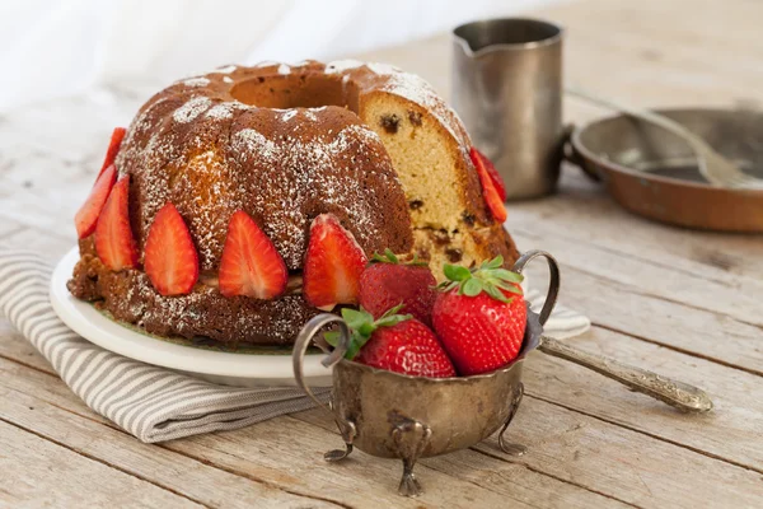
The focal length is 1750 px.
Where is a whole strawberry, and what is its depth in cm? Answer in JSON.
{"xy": [394, 344], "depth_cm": 75.6}
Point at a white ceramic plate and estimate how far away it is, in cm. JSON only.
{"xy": [173, 350], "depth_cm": 85.7}
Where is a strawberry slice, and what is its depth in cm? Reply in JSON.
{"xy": [332, 265], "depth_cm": 84.5}
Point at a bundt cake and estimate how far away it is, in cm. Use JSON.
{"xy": [279, 199], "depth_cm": 85.9}
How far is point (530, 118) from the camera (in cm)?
114.8
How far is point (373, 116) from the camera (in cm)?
90.2
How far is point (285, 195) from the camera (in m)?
0.859
